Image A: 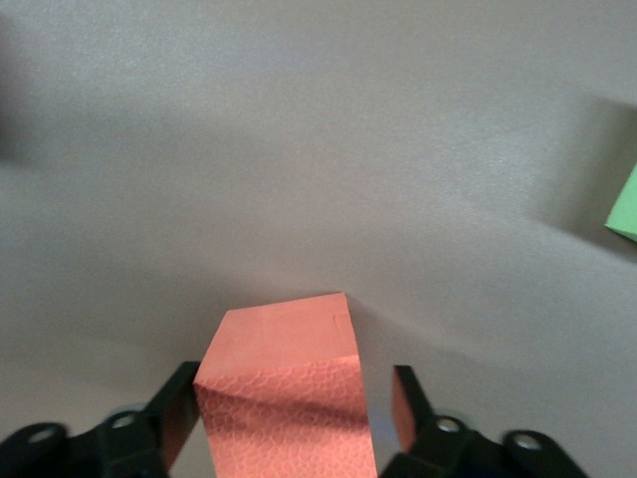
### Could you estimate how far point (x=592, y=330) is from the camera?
19.6 centimeters.

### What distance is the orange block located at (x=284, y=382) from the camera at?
12.9 centimeters.

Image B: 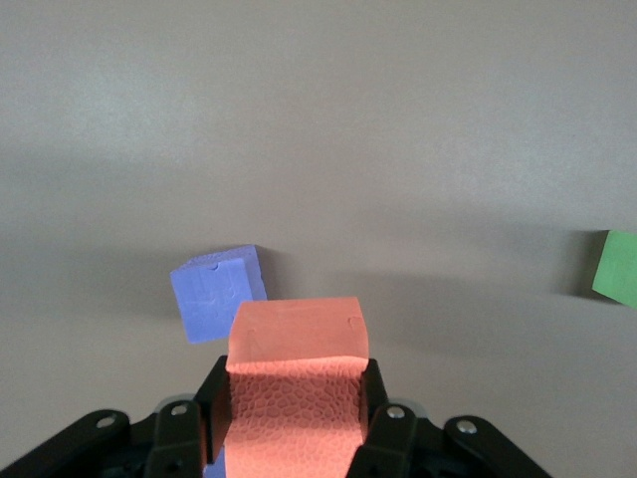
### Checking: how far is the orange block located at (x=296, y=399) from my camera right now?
14.1 centimeters.

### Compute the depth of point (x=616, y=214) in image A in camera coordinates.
18.2 centimeters.

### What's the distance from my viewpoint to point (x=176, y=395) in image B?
37.8 centimeters.

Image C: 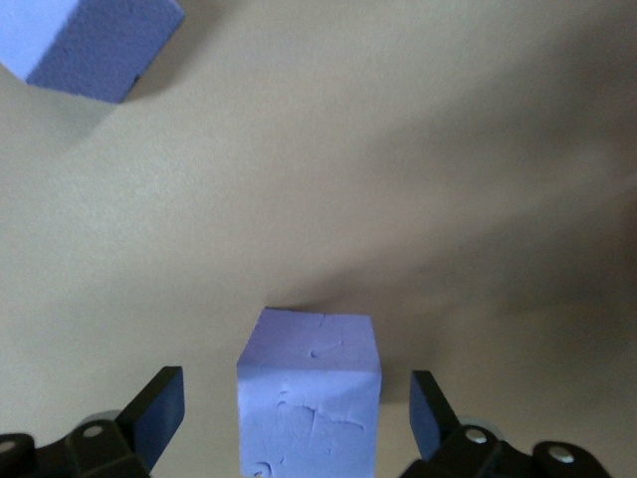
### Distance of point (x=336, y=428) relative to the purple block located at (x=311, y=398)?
1.8 centimeters.

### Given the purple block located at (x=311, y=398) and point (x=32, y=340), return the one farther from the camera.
Point (x=32, y=340).

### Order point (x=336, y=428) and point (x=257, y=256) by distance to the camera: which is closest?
Point (x=336, y=428).

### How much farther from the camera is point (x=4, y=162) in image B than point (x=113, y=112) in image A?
16.2 centimeters.

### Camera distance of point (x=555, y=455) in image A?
9.6 centimeters.

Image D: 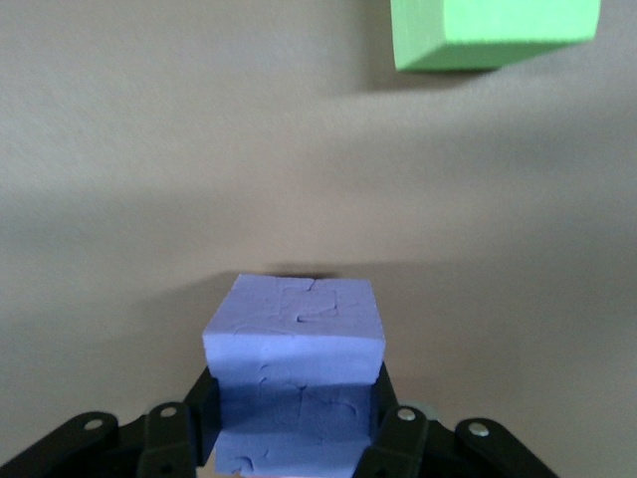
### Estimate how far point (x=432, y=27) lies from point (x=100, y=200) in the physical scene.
16.7 centimeters.

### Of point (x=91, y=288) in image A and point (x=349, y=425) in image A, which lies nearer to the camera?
Point (x=349, y=425) in image A.

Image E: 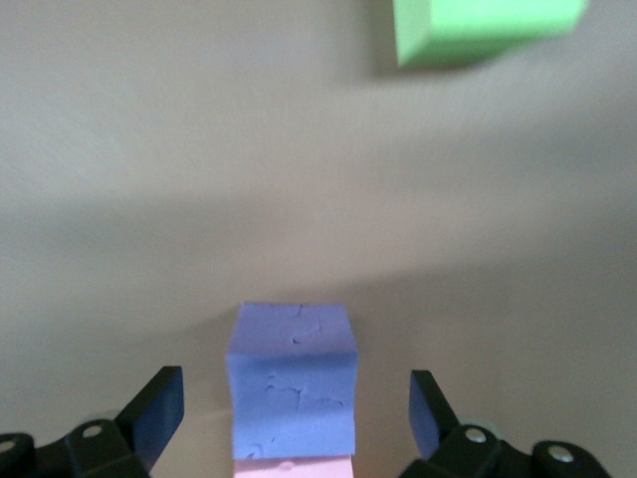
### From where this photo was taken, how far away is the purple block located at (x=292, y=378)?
17.5 centimeters.

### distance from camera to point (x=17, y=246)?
21.9 centimeters.

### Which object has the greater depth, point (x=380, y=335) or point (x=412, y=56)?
Point (x=380, y=335).

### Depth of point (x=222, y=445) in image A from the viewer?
13.4 centimeters.

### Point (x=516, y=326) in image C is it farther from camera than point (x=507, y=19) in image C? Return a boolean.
True

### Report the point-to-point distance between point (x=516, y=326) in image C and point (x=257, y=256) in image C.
14.8 centimeters.

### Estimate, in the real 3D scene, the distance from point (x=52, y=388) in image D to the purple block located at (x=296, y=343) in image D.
16.9 centimeters.

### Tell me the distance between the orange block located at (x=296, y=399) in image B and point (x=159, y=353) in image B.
27.5 centimeters.

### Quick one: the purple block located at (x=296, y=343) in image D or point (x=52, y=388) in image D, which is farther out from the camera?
Point (x=52, y=388) in image D.

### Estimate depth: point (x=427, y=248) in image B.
35.3 centimeters.

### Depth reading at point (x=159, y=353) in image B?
36.9 centimeters.

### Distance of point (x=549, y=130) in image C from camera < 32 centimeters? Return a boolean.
True

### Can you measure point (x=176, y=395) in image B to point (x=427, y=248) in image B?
28.2 centimeters.

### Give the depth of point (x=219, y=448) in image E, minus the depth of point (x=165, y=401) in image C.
12.3 centimeters.

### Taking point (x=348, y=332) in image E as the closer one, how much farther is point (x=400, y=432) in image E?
6.0 centimeters.

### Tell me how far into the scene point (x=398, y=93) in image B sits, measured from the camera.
32.6 centimeters.

